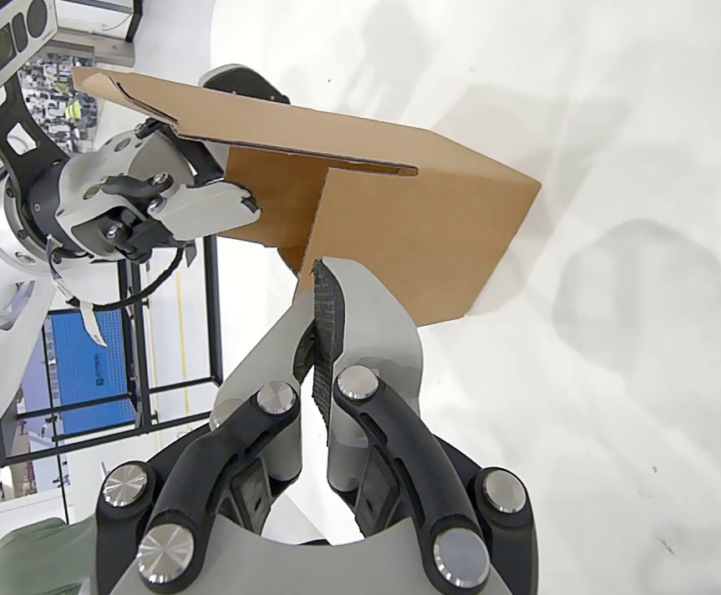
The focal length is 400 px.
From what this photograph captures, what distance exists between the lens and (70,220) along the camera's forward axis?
0.19 meters

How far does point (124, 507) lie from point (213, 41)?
22.66 inches

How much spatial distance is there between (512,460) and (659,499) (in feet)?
0.22

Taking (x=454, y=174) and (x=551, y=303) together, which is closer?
(x=454, y=174)

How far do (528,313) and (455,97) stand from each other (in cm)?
12.1

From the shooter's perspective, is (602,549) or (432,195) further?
(602,549)

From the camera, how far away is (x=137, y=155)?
0.658 ft

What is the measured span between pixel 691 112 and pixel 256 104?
0.509 feet

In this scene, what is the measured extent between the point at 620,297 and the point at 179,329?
11.238 ft

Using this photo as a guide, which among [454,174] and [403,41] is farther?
[403,41]

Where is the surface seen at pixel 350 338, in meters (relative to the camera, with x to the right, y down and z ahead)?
(-0.003, 0.010, 0.092)

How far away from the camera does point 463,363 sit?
0.765 ft

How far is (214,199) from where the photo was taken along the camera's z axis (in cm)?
17.0

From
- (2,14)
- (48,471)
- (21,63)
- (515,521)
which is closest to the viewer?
(515,521)

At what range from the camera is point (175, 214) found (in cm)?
17.3

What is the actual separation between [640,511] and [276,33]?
434 mm

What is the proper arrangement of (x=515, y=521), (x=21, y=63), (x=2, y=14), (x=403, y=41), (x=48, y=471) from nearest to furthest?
(x=515, y=521) → (x=2, y=14) → (x=21, y=63) → (x=403, y=41) → (x=48, y=471)

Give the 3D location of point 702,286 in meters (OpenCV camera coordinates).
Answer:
(0.120, -0.004, 0.141)

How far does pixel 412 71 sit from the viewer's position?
23.5cm

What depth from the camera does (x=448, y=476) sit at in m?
0.07

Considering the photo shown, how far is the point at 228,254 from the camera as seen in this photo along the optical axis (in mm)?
516

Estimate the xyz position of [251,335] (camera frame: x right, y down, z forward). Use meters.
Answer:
(-0.137, 0.047, 0.482)

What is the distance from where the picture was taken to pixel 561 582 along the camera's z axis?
19.6 centimetres
